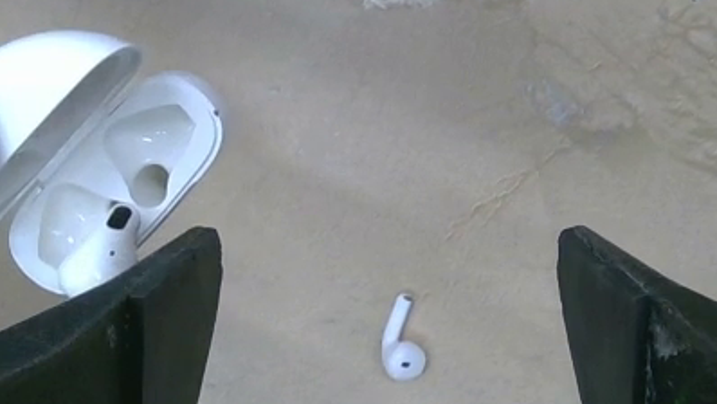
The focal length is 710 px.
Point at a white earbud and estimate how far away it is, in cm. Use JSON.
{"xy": [404, 359], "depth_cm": 27.2}
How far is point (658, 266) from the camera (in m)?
0.275
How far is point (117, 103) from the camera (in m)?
0.126
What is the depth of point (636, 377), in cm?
10.2
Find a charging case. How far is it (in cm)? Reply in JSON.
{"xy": [87, 139], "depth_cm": 12.6}
